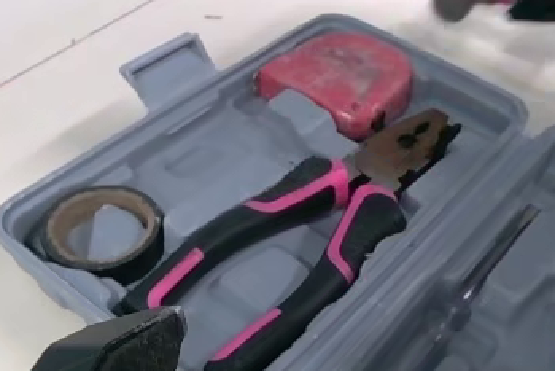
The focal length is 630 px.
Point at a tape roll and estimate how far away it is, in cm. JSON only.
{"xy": [81, 204], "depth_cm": 23.8}
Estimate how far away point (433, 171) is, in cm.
25.6
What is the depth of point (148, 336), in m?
0.087
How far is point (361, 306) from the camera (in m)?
0.211
